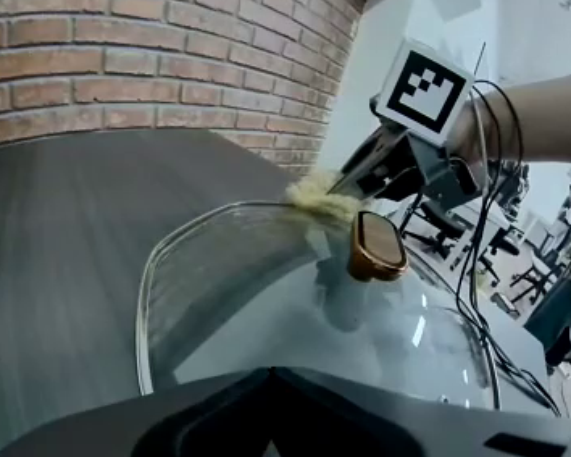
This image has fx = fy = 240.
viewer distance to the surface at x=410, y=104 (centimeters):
18.4
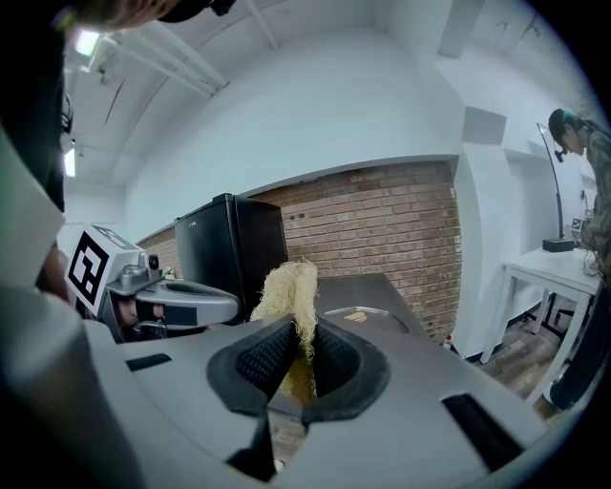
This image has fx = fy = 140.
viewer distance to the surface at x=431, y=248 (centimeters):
74.4
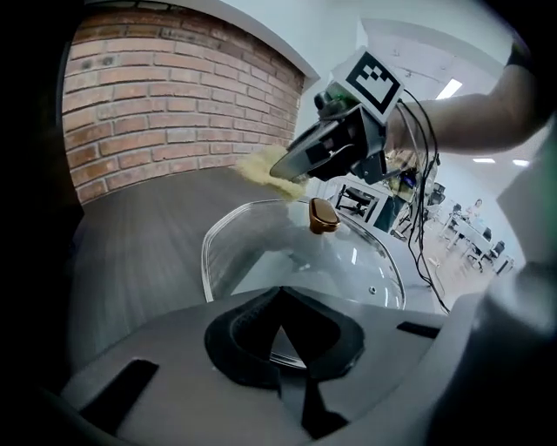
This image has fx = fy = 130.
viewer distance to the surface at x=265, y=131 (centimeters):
69.4
